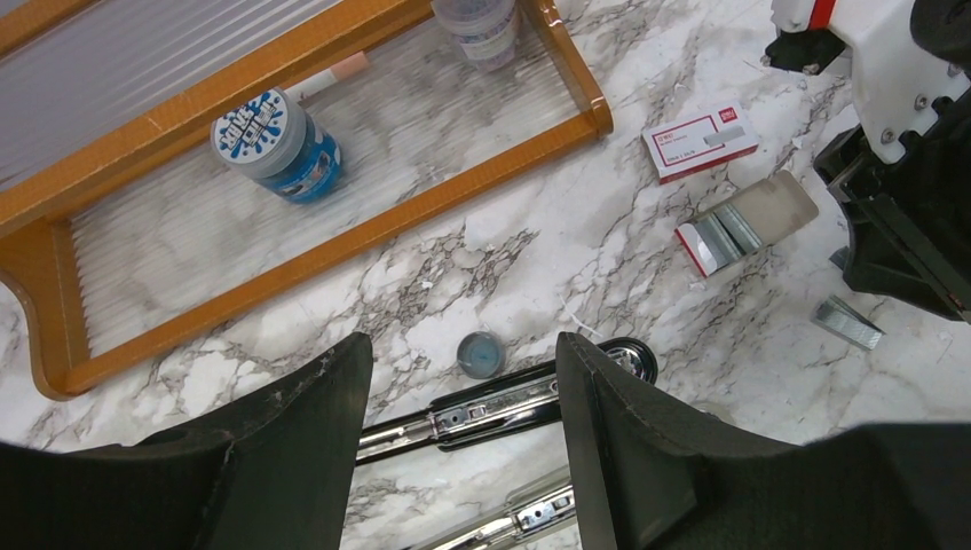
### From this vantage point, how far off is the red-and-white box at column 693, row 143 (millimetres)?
343 mm

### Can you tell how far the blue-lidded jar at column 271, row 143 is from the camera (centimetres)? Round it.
33 cm

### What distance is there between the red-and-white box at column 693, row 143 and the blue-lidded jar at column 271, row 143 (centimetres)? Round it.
29 cm

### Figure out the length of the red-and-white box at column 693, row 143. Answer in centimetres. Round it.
7 cm

